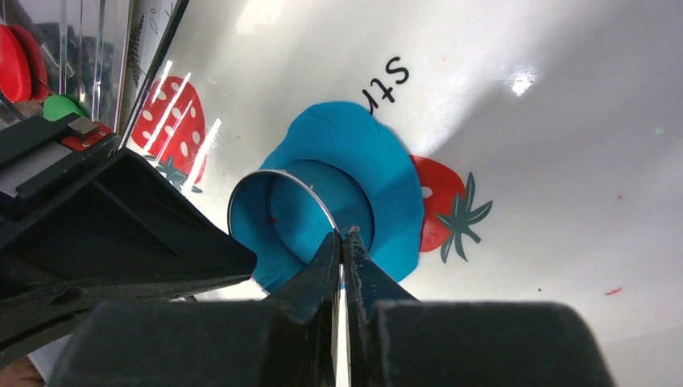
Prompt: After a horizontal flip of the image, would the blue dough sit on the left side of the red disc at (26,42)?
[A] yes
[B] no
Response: A

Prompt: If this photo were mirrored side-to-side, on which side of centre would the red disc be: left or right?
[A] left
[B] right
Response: B

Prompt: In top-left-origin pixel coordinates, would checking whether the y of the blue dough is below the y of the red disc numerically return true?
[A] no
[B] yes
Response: A

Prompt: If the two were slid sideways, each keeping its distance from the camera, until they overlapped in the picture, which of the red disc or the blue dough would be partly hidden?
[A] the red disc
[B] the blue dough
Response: A

